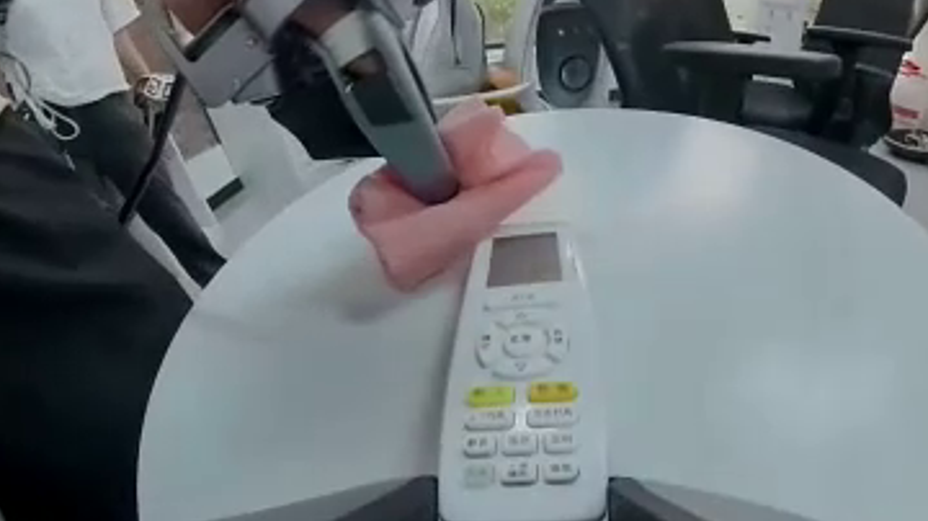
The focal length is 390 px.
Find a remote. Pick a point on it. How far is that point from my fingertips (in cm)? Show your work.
Where the fingertips would meet: pixel (500, 474), depth ≈ 10.7 cm
Remote: pixel (524, 390), depth ≈ 12.3 cm
Ahead = object depth - fingertip depth = 12.3 - 10.7 = 1.6 cm
Right of the fingertips ≈ 0.7 cm
Down from the fingertips ≈ -2.1 cm
Distance = √(ahead² + right² + down²) = √(1.6² + 0.7² + (-2.1)²) = 2.7 cm
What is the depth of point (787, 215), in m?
0.218
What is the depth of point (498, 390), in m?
0.124
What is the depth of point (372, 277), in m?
0.228
